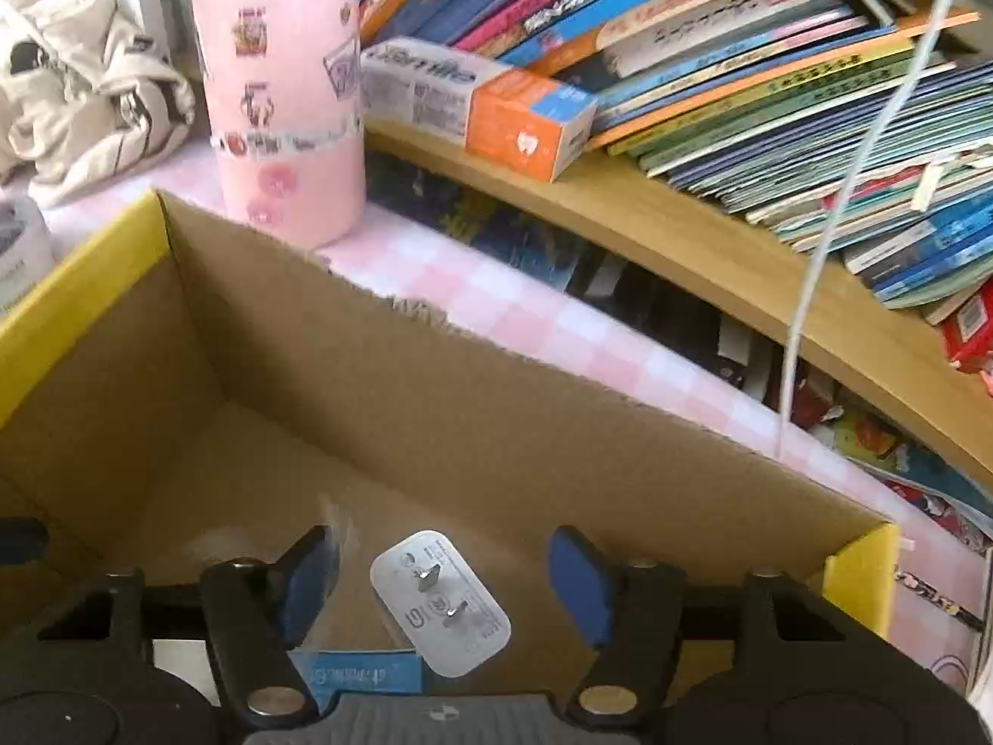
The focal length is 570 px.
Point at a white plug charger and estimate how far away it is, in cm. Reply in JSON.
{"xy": [441, 603], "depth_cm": 20.8}
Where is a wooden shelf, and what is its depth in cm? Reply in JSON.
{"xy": [687, 233], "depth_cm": 28.3}
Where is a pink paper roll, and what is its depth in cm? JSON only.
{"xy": [279, 90], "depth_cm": 22.5}
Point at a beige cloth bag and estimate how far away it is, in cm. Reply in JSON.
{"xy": [60, 67], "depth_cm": 30.3}
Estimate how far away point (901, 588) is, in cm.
21.2
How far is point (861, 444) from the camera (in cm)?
35.6
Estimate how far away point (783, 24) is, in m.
0.20
